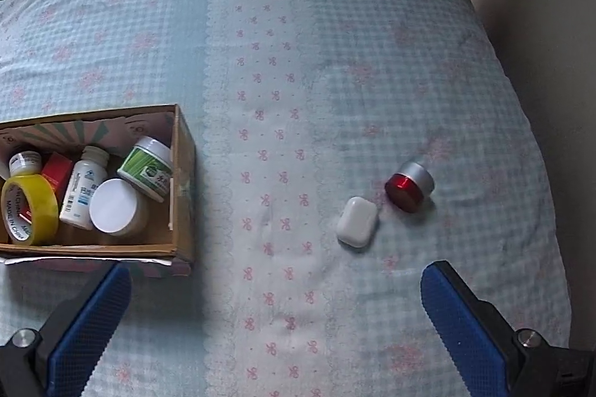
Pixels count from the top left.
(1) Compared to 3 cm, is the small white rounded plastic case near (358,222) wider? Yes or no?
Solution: Yes
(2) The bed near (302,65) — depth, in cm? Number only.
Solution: 49.9
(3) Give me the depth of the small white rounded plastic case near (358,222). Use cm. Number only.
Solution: 39.9
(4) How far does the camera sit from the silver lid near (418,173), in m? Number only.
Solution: 0.389
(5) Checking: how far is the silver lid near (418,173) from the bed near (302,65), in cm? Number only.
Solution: 23.6
